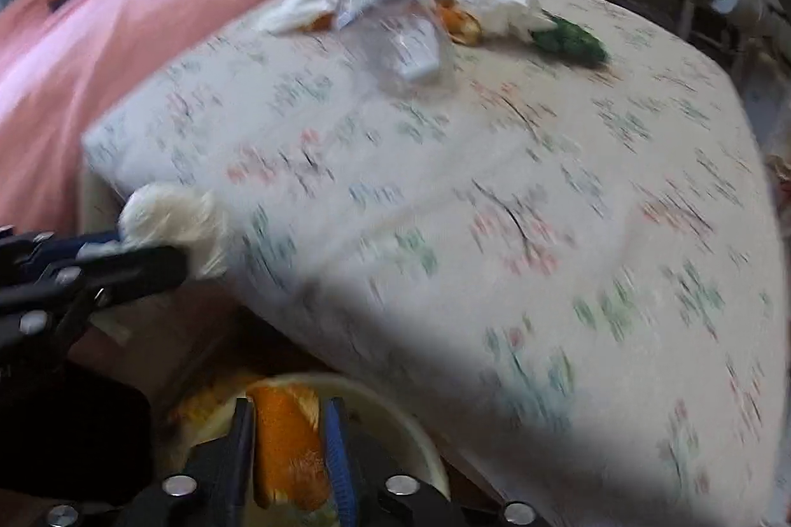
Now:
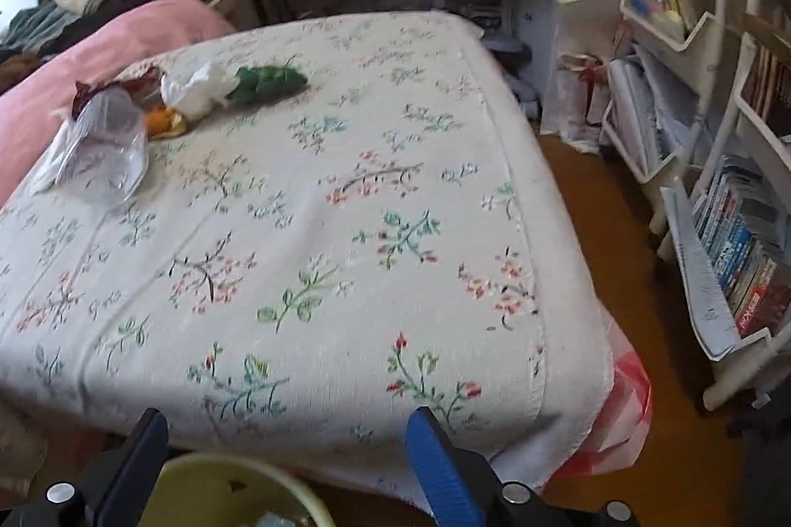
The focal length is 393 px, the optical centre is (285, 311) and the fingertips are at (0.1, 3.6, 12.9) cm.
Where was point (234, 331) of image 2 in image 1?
[548, 313]
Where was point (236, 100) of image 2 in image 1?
[538, 41]
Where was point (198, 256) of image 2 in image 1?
[507, 197]
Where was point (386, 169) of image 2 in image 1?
[689, 211]
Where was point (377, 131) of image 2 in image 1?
[677, 162]
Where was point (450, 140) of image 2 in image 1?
[734, 216]
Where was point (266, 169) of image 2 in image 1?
[577, 137]
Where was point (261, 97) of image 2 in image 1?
[564, 53]
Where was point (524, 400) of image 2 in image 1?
[722, 509]
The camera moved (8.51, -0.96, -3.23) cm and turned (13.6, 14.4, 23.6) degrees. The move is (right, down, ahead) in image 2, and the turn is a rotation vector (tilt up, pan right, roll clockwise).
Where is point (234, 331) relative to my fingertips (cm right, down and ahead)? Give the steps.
Same point in image 1: (548, 313)
Lens distortion: too large to triangulate
Depth by eye ≈ 17.3 cm
Right of the camera = (x − centre x) × depth ÷ focal length = (234 − 285) × 17.3 ÷ 393 = -2.2 cm
Down from the camera = (y − centre y) × depth ÷ focal length = (331 − 311) × 17.3 ÷ 393 = 0.9 cm
From the fingertips = (right, down, depth) − fingertips = (-2.2, 0.9, 17.3) − (0.1, 3.6, 12.9) = (-2.3, -2.7, 4.4) cm
Between the fingers? no
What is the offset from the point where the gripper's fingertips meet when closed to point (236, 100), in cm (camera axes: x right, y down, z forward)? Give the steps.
Same point in image 1: (538, 41)
Lens distortion: too large to triangulate
Depth by eye ≈ 28.7 cm
Right of the camera ≈ -4.0 cm
Down from the camera ≈ -17.3 cm
From the fingertips = (right, down, depth) − fingertips = (-4.0, -17.3, 28.7) − (0.1, 3.6, 12.9) = (-4.1, -20.9, 15.8) cm
Between the fingers? no
